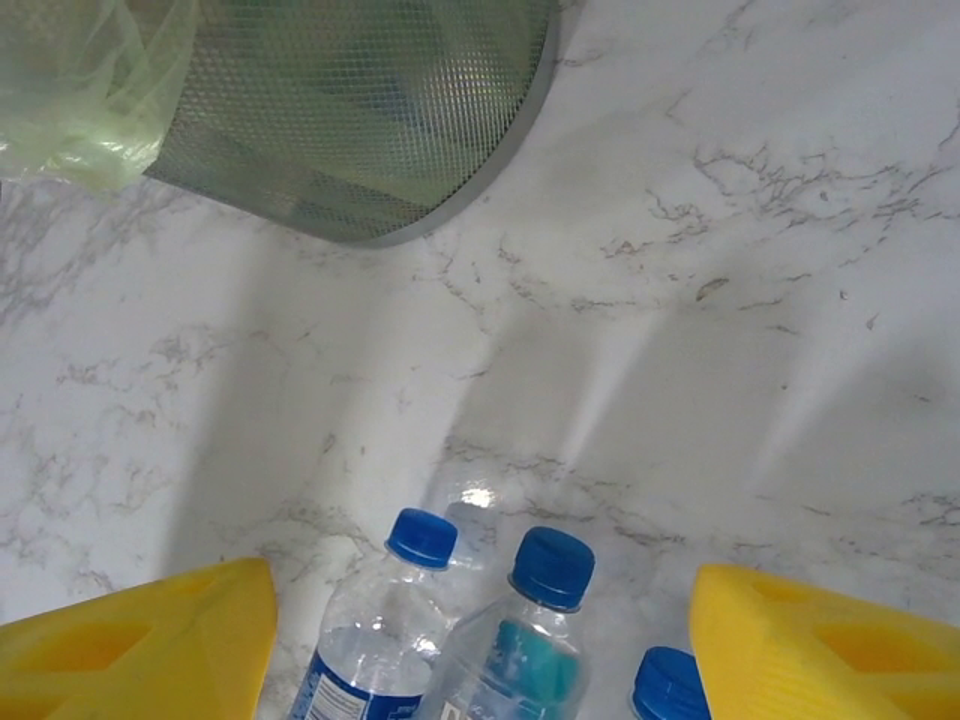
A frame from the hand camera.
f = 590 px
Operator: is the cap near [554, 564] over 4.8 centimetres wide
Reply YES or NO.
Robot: NO.
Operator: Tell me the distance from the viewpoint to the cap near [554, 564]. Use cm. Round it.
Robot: 23 centimetres.
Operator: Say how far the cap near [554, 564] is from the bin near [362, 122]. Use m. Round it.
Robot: 0.19 metres.
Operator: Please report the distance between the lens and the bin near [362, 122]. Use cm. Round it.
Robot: 24 centimetres.
